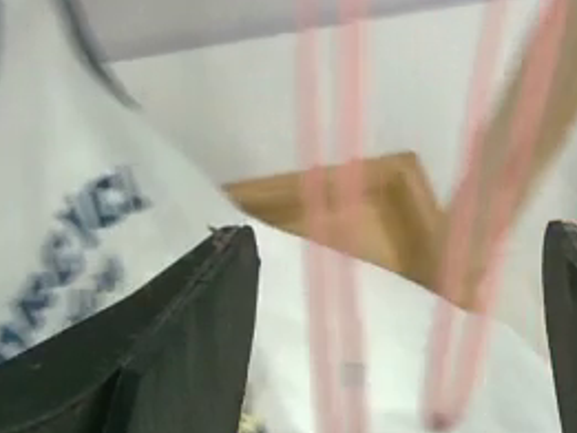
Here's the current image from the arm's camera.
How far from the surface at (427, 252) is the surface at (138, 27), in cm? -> ~32.8 centimetres
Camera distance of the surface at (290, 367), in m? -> ~0.567 metres
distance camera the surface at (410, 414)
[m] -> ~0.576 metres
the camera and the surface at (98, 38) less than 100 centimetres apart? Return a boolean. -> True
